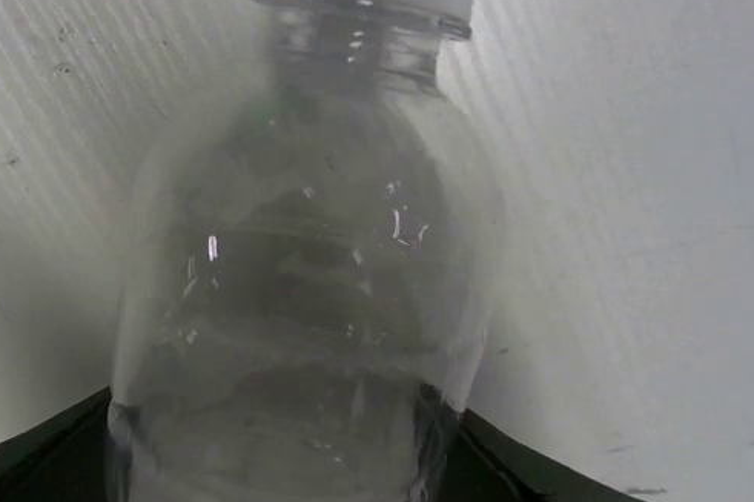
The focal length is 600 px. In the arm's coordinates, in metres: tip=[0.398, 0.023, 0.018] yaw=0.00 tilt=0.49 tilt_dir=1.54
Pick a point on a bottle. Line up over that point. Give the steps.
Bottle: at (318, 211)
Where the gripper would land: (274, 398)
Error right in the picture ≈ 0.010 m
Error up in the picture ≈ 0.048 m
Picture right, in the arm's axes = (cos(yaw), sin(yaw)) = (cos(0.00), sin(0.00)) = (1.000, 0.000)
Picture up, in the arm's axes = (-sin(yaw), cos(yaw)) = (0.000, 1.000)
Move = error right * picture right + error up * picture up = 0.010 * (1.000, 0.000) + 0.048 * (0.000, 1.000) = (0.010, 0.048) m
Goal = tip + move = (0.398, 0.023) + (0.010, 0.048) = (0.408, 0.071) m
Distance to move = sqrt(0.010^2 + 0.048^2) = 0.049 m
Lined up to begin with (within 0.02 m)? 0.049 >= 0.02, so no
